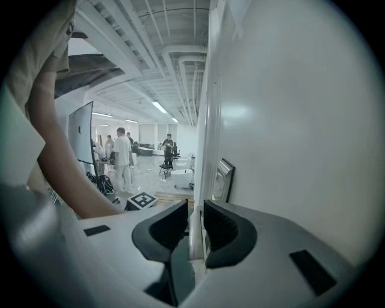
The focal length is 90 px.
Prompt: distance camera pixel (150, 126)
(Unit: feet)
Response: 13.1 ft

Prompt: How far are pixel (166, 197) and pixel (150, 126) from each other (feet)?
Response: 11.0 ft

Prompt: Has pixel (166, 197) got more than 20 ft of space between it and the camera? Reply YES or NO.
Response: NO

